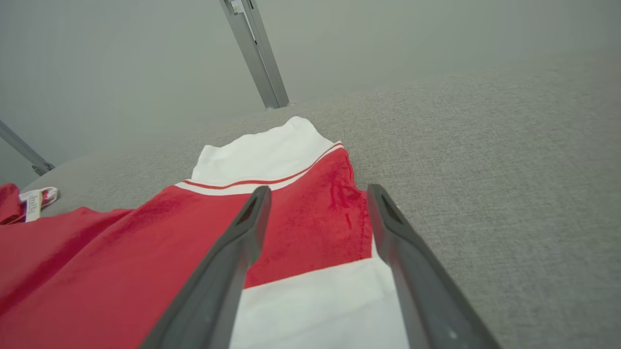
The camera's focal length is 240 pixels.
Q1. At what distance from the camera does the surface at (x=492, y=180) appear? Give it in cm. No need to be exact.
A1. 16 centimeters

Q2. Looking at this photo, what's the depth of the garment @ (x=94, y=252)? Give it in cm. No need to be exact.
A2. 19 centimeters

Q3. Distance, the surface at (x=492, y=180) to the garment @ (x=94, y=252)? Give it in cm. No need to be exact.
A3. 30 centimeters

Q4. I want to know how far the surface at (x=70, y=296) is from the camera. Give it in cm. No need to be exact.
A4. 17 centimeters

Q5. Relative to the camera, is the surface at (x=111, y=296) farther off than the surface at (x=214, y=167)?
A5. No

